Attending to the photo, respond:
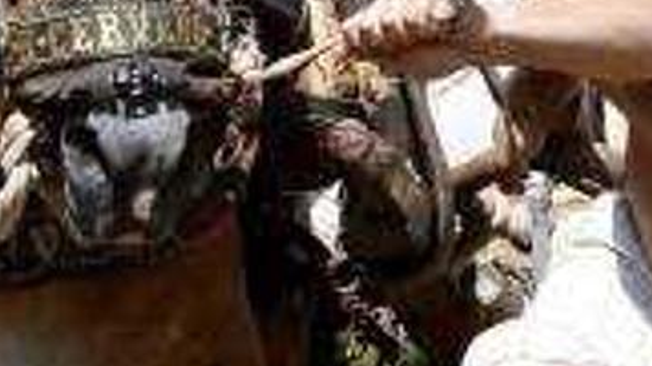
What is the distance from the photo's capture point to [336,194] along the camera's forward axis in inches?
527

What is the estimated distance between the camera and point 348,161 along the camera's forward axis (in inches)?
504

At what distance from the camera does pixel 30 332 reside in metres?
12.6

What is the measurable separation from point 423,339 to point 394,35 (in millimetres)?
3862

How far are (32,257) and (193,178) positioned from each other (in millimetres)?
1002

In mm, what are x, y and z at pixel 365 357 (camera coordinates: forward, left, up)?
(14126, -58, -256)

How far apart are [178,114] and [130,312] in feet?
5.11

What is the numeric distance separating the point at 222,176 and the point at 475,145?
8.43 ft

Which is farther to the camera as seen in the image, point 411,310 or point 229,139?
point 411,310

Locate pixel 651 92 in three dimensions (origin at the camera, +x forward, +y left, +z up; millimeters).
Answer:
(11367, -382, 107)

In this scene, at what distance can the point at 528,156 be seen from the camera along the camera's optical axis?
1282 centimetres

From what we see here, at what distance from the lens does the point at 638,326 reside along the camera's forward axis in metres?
11.7

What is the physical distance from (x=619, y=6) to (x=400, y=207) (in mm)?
2492

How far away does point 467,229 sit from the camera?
44.6ft

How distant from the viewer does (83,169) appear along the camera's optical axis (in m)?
11.2

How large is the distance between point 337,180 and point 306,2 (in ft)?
1.36

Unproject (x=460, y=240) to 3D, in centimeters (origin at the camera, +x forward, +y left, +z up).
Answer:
(1349, -19, -8)

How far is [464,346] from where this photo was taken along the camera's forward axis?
14.1 metres

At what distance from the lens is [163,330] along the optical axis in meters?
12.7
